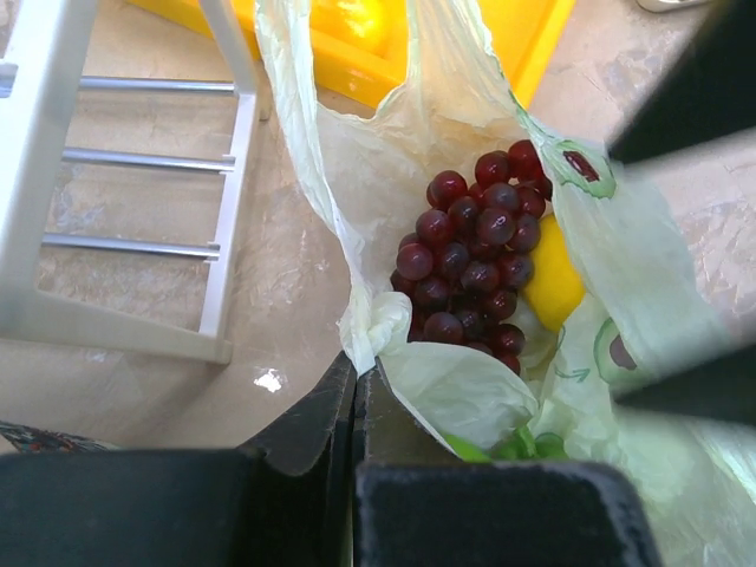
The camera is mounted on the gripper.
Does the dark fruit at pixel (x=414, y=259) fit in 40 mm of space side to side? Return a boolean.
True
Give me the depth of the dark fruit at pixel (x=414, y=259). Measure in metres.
0.25 m.
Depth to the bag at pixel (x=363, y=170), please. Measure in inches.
11 in.
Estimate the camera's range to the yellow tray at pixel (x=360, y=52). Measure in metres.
0.27 m.
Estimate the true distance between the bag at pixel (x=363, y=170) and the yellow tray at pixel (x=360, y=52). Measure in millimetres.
72 mm.
